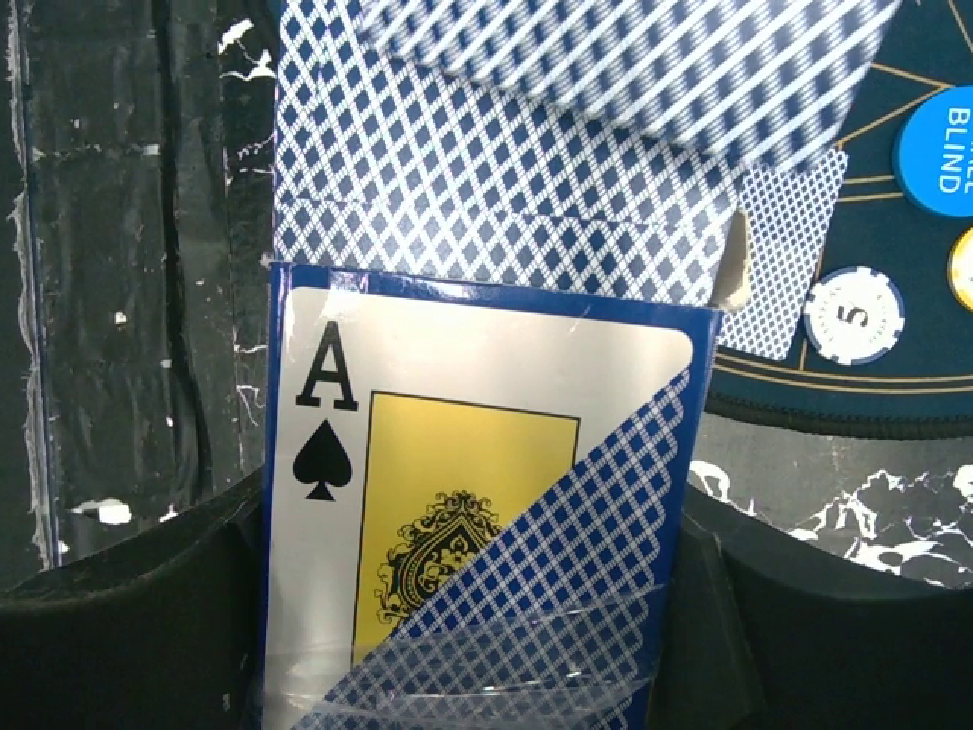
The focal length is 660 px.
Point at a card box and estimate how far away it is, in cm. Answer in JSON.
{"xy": [481, 457], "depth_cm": 9.7}
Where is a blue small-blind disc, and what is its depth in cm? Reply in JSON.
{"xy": [963, 148], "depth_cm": 25.4}
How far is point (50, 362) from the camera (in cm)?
30.4
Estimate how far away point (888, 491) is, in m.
0.275
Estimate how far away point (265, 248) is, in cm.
29.1
